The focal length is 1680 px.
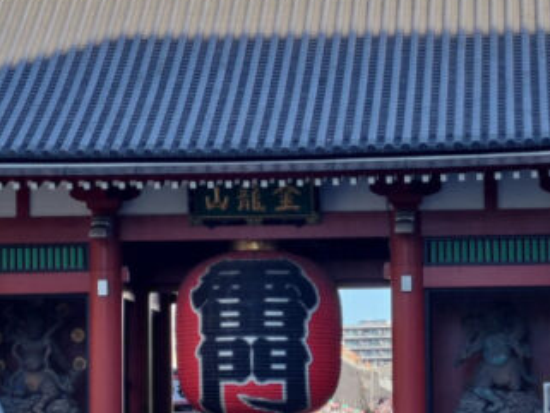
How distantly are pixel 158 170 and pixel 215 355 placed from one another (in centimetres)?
292

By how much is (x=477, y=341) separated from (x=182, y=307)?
15.6 ft

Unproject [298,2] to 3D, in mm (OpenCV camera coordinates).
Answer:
(432, -3659, 30518)

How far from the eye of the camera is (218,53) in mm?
29268

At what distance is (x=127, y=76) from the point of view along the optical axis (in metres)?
28.8

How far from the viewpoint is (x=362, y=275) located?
96.4ft

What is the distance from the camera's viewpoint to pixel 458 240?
26566 millimetres

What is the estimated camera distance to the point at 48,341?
27965mm

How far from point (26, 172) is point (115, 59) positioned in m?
4.52

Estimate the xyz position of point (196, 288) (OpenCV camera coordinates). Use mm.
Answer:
(-1223, 1275, 26104)

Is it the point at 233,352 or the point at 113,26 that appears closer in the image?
the point at 233,352

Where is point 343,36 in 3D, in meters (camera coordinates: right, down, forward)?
(1.19, -2.94, 29.42)

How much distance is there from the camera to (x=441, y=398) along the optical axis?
2698 cm

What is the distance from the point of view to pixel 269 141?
2573 cm

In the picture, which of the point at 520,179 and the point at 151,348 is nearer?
the point at 520,179

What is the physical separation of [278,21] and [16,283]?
6770mm

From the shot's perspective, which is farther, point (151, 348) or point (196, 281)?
point (151, 348)

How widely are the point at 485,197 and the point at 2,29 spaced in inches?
376

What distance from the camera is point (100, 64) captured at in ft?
95.7

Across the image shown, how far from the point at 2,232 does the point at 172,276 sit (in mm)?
3582

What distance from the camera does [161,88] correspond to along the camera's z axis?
28160 millimetres
